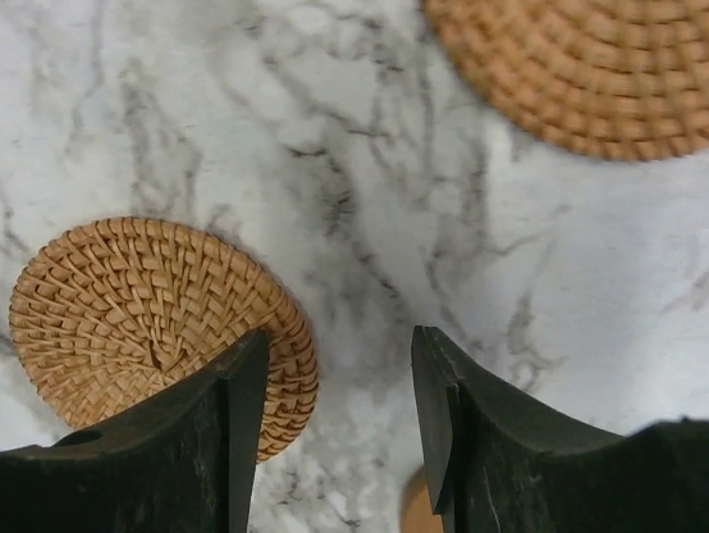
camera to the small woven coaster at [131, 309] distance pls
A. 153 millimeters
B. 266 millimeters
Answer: A
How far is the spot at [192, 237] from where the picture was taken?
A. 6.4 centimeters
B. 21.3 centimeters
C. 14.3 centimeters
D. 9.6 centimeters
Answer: C
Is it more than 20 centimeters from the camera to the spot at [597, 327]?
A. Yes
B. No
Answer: B
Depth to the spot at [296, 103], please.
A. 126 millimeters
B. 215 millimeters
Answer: A
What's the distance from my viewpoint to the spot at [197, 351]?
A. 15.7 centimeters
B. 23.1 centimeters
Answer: A
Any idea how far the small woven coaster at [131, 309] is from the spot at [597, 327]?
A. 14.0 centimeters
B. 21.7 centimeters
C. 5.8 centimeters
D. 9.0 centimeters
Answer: A
